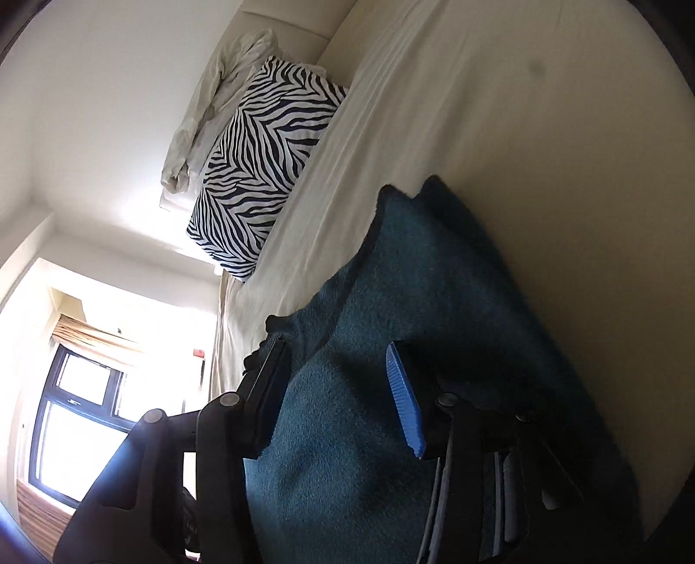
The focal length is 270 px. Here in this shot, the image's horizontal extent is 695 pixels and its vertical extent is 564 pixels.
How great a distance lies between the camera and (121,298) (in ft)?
5.113

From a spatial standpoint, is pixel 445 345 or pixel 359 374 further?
pixel 359 374

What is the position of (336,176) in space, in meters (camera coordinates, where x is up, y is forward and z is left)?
(0.116, 0.294, 0.006)

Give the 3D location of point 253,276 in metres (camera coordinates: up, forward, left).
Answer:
(0.004, 0.580, 0.196)

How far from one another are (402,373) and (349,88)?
44.6 cm

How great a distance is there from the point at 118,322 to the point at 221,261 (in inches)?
76.06

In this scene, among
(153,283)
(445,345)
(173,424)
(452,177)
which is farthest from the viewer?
(153,283)

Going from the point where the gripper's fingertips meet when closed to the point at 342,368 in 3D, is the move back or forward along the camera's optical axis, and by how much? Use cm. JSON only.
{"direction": "forward", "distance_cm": 3.5}

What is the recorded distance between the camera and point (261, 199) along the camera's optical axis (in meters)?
0.554

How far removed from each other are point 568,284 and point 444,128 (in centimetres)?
12.3

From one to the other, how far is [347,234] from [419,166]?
0.088 m

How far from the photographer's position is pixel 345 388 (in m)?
0.153

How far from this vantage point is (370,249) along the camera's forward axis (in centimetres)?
17.8

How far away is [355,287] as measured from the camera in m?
0.180

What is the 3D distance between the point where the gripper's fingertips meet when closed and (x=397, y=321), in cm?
3.3

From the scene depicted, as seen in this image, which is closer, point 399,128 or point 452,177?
point 452,177

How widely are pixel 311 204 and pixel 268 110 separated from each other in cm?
29.2

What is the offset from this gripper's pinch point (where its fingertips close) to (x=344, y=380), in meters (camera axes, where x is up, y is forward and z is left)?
(-0.026, 0.027, -0.001)

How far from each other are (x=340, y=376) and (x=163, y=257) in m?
2.214

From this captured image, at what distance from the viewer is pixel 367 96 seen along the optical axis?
0.280 metres

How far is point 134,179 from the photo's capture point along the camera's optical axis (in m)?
1.368

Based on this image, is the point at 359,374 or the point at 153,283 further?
the point at 153,283

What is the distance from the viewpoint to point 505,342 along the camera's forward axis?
85 millimetres

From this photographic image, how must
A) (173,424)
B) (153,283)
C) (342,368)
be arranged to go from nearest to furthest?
1. (173,424)
2. (342,368)
3. (153,283)

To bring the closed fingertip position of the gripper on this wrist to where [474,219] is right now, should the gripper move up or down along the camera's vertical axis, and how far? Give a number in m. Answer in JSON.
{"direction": "up", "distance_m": 0.063}

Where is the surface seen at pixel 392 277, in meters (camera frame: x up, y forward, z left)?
(0.000, 0.151, -0.029)

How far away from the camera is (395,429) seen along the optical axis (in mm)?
118
